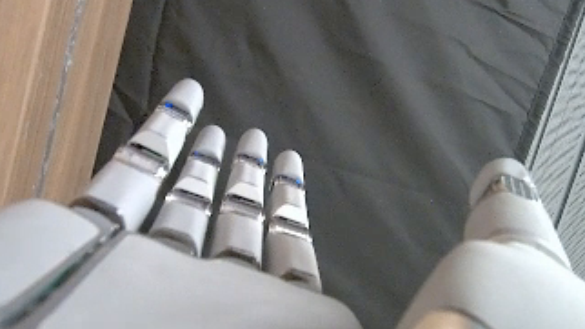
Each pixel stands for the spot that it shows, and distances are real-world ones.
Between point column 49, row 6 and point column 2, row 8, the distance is 7.6 centimetres.
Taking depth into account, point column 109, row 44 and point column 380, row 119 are 50.2 centimetres apart.
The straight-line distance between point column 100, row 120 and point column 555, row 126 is 165.0 centimetres.
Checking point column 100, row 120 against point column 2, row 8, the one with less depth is point column 2, row 8.
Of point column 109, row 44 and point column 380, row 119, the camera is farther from point column 380, row 119.
